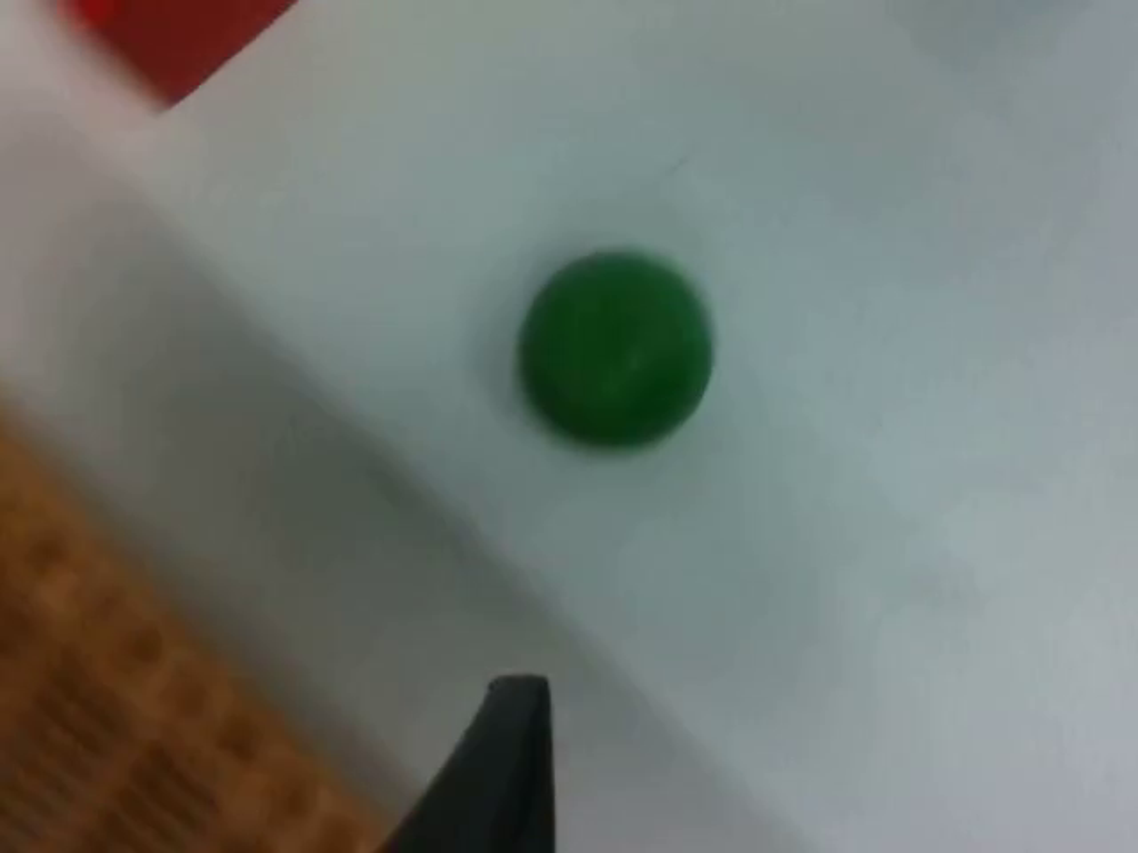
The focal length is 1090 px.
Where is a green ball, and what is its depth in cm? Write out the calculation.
Pixel: (617, 349)
Endpoints: (616, 251), (616, 448)
Size in the image = 448 − 251 = 197 px
Actual size ≈ 4.5 cm
Distance = focal length × actual size / size in the image = 1090 × 4.5 / 197 = 24.9 cm
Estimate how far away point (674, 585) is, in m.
0.246
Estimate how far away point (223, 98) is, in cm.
25.6
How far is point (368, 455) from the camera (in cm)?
25.1
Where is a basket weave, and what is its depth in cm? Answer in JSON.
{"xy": [105, 713], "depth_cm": 24.9}
